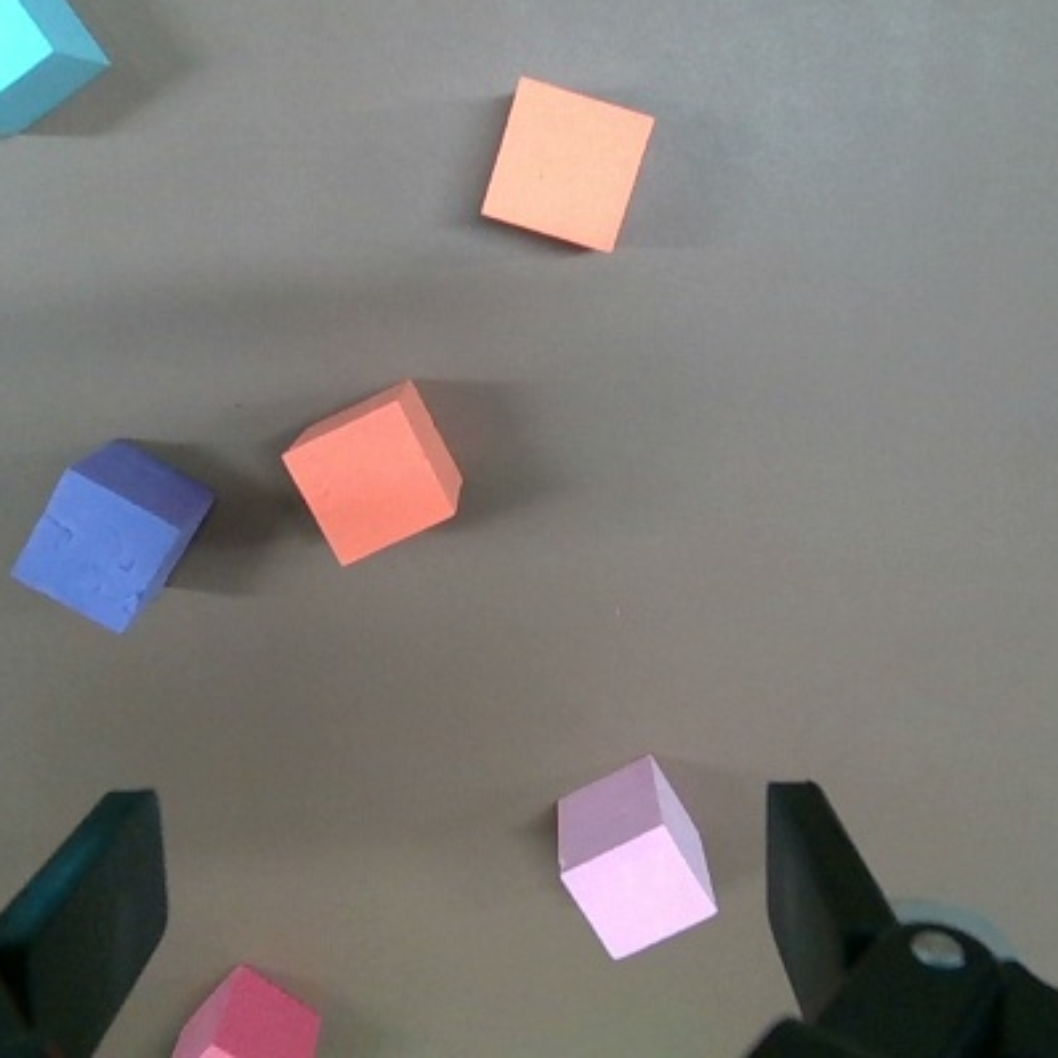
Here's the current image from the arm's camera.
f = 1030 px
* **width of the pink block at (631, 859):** 74 millimeters
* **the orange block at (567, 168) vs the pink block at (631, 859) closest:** The orange block
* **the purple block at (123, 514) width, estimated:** 62 millimeters
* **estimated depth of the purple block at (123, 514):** 471 millimeters
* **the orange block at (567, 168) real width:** 56 millimeters
